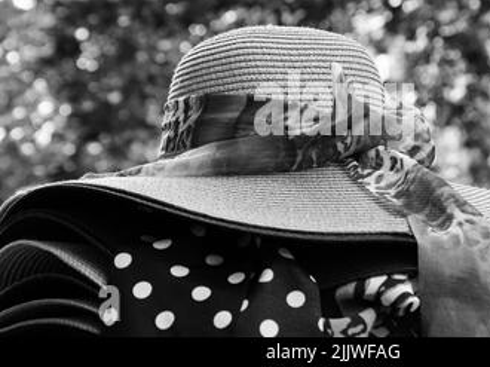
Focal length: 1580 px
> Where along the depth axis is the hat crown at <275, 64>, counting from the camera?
1.31 metres
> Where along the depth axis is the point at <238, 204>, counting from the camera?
1.21 metres
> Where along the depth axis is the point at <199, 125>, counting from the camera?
1.29 metres
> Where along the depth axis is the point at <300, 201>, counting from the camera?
1.23 metres
